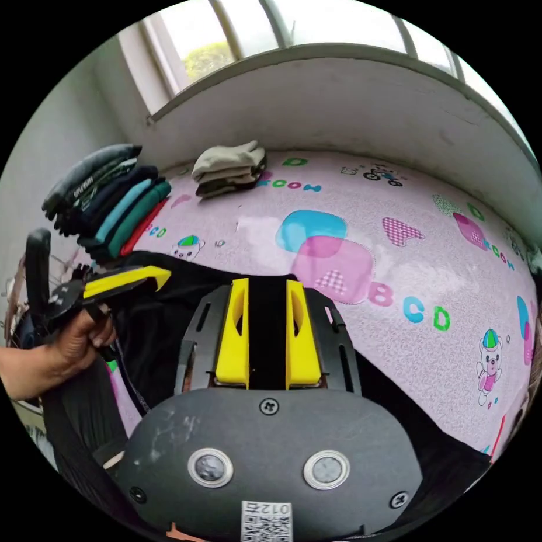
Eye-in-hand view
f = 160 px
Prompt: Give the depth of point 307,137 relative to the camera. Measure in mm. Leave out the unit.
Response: 632

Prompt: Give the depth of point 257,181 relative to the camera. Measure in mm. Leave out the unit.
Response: 563

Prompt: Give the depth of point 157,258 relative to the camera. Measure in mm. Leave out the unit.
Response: 373

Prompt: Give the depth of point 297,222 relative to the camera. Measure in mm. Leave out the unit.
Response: 392

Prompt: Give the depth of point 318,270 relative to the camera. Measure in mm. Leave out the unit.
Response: 305

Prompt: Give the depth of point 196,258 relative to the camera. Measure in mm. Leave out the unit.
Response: 392

